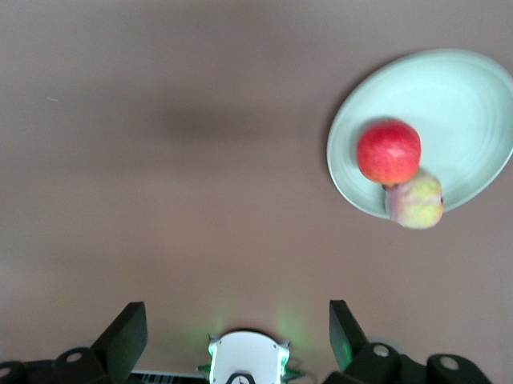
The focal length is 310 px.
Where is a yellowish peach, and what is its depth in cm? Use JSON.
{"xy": [417, 202], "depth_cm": 38.3}
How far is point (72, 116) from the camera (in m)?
0.435
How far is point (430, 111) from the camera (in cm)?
38.0
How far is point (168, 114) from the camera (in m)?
0.420
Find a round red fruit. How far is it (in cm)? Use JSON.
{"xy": [387, 151], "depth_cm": 35.7}
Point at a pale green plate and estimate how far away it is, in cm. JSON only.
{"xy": [449, 97], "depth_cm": 36.8}
